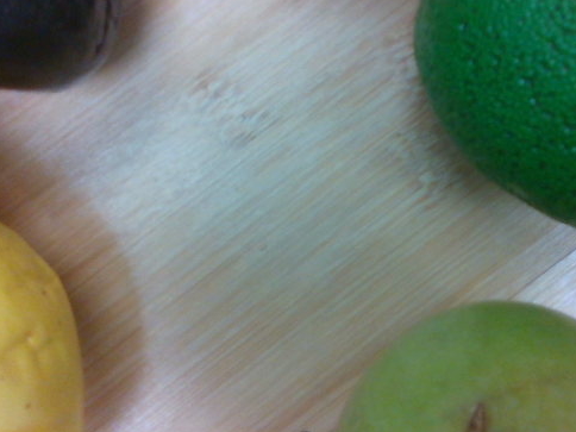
darker green round fruit position in the image - (565, 66)
the point at (91, 260) camera depth - 17.6 cm.
lens-to-point at (95, 126) distance - 17.4 cm.
